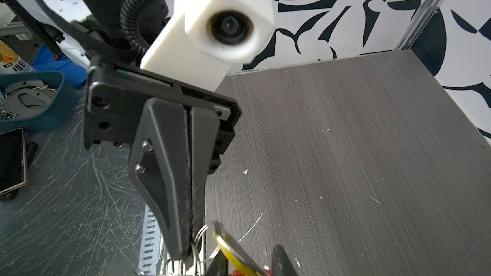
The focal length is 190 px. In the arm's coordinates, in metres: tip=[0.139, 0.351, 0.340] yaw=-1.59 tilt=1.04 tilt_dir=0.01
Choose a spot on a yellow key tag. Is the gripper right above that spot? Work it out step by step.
Yellow key tag: at (241, 261)
Where the gripper would land: (249, 255)
Gap right in the picture ≈ -0.003 m
Gap up in the picture ≈ -0.003 m
Picture right, in the arm's axes = (cos(yaw), sin(yaw)) = (cos(-1.59), sin(-1.59)) = (-0.019, -1.000)
Picture up, in the arm's axes = (-sin(yaw), cos(yaw)) = (1.000, -0.019)
Move = gap right · picture right + gap up · picture up = -0.003 · (-0.019, -1.000) + (-0.003) · (1.000, -0.019) = (-0.003, 0.003) m
New position = tip + move = (0.139, 0.351) + (-0.003, 0.003) = (0.136, 0.354) m
Length of the move = √((-0.003)² + 0.003²) = 0.004 m
Lined up (within 0.02 m)? 0.004 < 0.02, so yes
